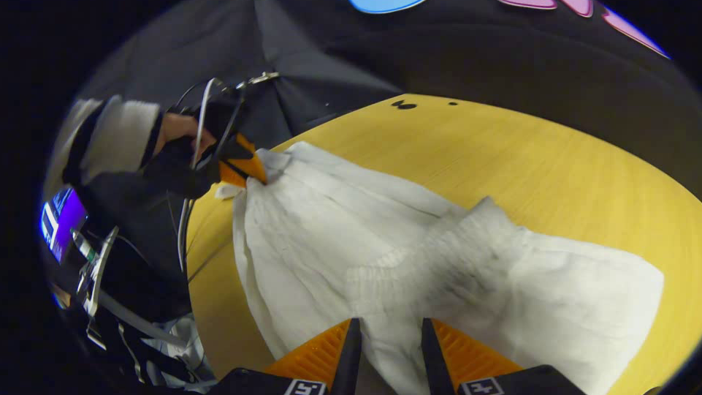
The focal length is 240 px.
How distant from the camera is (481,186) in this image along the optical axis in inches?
10.40

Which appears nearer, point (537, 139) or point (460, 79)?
point (537, 139)

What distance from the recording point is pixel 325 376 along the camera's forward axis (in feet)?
0.226

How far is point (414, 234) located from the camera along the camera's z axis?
204mm

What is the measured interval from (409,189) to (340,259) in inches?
4.58

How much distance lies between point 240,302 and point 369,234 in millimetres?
167

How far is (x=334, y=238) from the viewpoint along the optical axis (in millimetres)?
229

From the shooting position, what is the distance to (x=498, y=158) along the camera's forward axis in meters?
0.302

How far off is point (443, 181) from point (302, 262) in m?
0.210

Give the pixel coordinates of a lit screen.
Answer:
[60,219]

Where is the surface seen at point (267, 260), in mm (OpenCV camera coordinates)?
(-90, 72, 230)

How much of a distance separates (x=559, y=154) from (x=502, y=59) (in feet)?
0.961

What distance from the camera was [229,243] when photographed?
0.306m

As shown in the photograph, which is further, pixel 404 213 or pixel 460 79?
pixel 460 79

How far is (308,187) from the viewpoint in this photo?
32.3 cm

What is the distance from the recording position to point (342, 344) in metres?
0.100

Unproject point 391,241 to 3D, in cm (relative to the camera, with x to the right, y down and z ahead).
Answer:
(3.6, 4.5, 20.5)

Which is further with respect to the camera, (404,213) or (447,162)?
(447,162)
